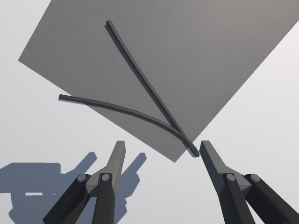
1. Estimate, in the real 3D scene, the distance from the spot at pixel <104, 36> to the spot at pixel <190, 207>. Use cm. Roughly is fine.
The actual distance between the spot at pixel <104, 36> and the spot at pixel <190, 207> is close to 29 cm.
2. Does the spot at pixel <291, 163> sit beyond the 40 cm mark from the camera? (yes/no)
No.
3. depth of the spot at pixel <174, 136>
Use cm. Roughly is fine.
In this image, the depth of the spot at pixel <174, 136> is roughly 19 cm.
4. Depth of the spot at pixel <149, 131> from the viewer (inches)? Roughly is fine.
The spot at pixel <149, 131> is at a depth of 7 in.
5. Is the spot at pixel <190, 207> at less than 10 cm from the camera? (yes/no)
No.
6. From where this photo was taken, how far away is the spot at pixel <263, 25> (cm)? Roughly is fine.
From the lens, the spot at pixel <263, 25> is about 17 cm away.
